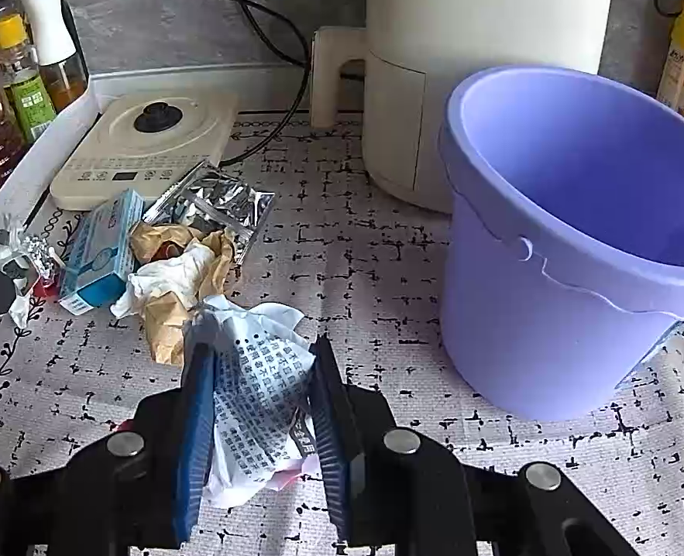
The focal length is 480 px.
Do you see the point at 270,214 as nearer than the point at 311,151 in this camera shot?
Yes

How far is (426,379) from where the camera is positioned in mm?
316

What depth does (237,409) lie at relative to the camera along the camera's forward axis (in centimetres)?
12.9

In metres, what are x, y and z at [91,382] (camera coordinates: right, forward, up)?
(-0.174, 0.299, -0.078)

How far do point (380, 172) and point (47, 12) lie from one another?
417 mm

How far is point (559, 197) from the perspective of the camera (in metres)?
0.336

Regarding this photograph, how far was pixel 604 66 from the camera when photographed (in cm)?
52.0

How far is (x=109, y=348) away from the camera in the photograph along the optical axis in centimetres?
32.1

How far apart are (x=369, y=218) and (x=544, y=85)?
19.6 cm

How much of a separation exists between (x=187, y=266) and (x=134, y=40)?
379 millimetres

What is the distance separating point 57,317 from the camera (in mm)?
335

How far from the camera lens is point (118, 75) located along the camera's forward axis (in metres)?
0.535

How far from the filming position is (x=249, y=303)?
13.98 inches

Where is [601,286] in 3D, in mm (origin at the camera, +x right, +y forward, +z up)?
(103, 168, -6)

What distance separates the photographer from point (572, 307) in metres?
0.191

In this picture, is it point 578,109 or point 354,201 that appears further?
point 354,201

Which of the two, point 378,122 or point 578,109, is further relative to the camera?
point 378,122

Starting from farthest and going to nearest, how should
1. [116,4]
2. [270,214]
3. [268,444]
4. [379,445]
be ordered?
1. [116,4]
2. [270,214]
3. [268,444]
4. [379,445]

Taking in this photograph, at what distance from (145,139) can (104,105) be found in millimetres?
155

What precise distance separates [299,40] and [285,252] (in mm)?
288

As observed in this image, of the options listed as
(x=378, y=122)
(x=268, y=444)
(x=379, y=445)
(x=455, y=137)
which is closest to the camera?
(x=379, y=445)

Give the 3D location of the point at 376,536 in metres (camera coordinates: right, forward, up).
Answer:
(0.007, 0.069, -0.042)
